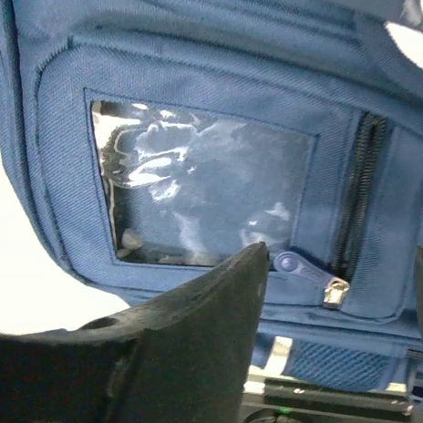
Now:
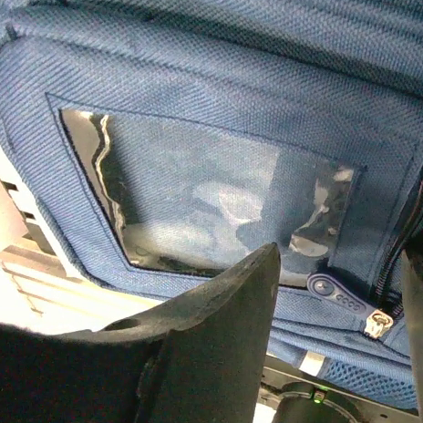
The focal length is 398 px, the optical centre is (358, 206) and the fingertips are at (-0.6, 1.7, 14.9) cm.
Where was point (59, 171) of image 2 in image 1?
[75, 159]
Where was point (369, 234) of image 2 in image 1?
[324, 201]
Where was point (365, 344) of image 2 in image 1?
[326, 316]
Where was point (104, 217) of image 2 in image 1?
[105, 205]
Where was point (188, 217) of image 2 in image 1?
[175, 206]
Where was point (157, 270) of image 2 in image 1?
[140, 262]
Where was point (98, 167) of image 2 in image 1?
[110, 154]
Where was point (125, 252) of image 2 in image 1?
[115, 244]
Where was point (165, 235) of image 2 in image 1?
[151, 228]
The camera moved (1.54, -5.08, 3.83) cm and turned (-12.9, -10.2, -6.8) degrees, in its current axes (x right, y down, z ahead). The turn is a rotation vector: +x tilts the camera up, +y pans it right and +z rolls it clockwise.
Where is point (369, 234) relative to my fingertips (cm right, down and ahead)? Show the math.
Same point in image 1: (324, 201)
Lens distortion: small
Corrected for the turn = (324, 201) rotated by (12.9, 10.2, 6.8) degrees = (402, 110)
Parallax in y = 110 - 234 = -124 px
Pixels from centre = 110 - 206 = -96 px
Depth = (focal length × move down - pixels from centre × move ahead) / parallax = (398 × (-5.08) - (-96) × 3.83) / (-124) = (-2021.84 - (-367.68)) / (-124) = -1654.16 / (-124) = 13.3 cm
Right of the camera = (x - centre x) × depth / focal length = (369 - 358) × 13.3 / 398 = 0.4 cm
Down from the camera = (y - centre y) × depth / focal length = (234 - 206) × 13.3 / 398 = 0.9 cm
Offset = (right, down, depth) - fingertips = (0.4, 0.9, 13.3) - (-0.6, 1.7, 14.9) = (1.0, -0.8, -1.6) cm
Between the fingers? maybe
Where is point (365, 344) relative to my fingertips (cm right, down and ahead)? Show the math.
Same point in image 1: (326, 316)
Lens distortion: small
Corrected for the turn = (326, 316) rotated by (12.9, 10.2, 6.8) degrees = (390, 223)
Parallax in y = 223 - 344 = -121 px
Pixels from centre = 223 - 206 = 17 px
Depth = (focal length × move down - pixels from centre × move ahead) / parallax = (398 × (-5.08) - 17 × 3.83) / (-121) = (-2021.84 - 65.11) / (-121) = -2086.95 / (-121) = 17.2 cm
Right of the camera = (x - centre x) × depth / focal length = (365 - 358) × 17.2 / 398 = 0.3 cm
Down from the camera = (y - centre y) × depth / focal length = (344 - 206) × 17.2 / 398 = 6.0 cm
Offset = (right, down, depth) - fingertips = (0.3, 6.0, 17.2) - (-0.6, 1.7, 14.9) = (0.9, 4.3, 2.3) cm
Between the fingers? no
